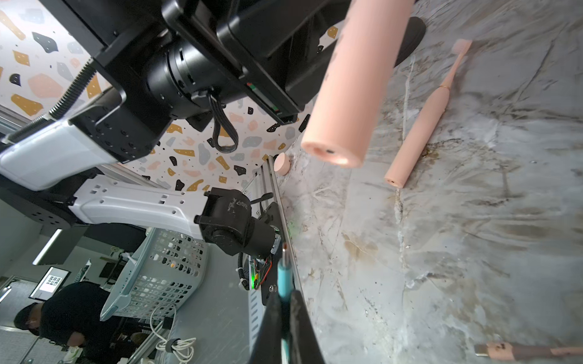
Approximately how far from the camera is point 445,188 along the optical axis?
232mm

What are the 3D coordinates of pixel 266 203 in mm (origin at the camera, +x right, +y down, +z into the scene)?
(-65, 50, 534)

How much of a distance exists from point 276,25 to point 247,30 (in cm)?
1.4

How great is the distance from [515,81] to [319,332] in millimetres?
341

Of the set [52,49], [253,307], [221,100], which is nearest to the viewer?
[221,100]

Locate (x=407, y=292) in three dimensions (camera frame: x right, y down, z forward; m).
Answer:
(0.115, 0.103, 0.212)

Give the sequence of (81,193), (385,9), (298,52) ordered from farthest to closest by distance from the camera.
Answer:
1. (81,193)
2. (298,52)
3. (385,9)

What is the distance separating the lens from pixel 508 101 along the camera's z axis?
0.224 metres

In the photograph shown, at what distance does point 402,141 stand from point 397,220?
4.47 inches

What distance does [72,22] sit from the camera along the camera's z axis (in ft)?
0.459

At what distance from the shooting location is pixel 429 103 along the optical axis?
0.274 meters

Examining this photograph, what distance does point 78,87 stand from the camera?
176 millimetres

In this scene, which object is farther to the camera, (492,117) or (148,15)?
(492,117)

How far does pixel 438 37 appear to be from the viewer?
35.2cm

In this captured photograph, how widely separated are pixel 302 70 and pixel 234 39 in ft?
0.135

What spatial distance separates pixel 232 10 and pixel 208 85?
5.8cm

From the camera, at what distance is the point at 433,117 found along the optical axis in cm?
26.6

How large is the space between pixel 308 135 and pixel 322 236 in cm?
27.6

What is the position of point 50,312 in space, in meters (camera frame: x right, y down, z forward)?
(-2.165, 1.090, 1.826)

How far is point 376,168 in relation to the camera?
317 mm

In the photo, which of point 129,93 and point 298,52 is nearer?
point 298,52

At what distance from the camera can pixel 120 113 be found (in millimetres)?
171

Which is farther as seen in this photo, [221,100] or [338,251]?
[338,251]
